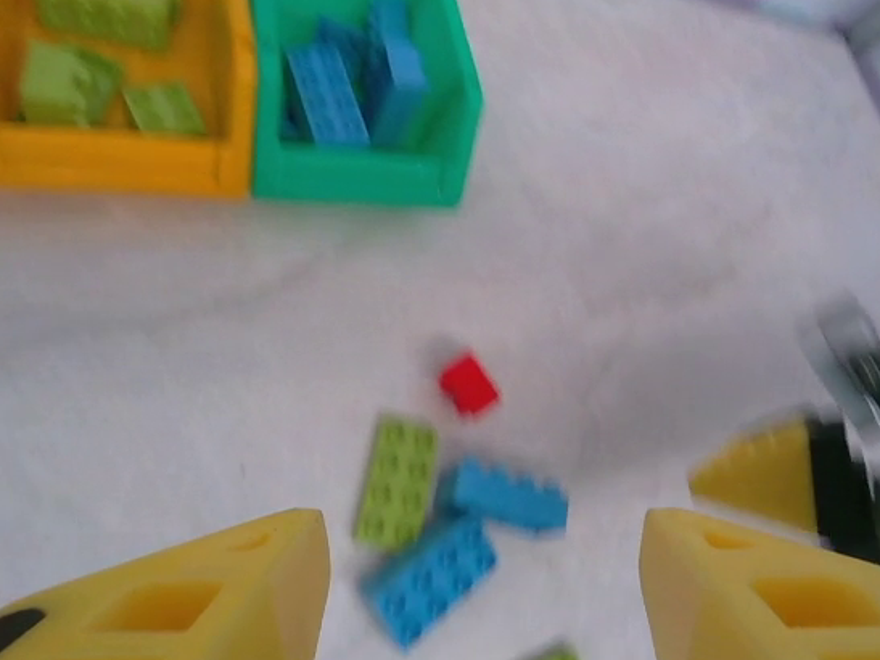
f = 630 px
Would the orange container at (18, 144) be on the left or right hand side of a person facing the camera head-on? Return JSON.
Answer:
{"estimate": "right"}
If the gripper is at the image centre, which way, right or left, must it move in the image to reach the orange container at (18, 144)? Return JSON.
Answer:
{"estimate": "left"}
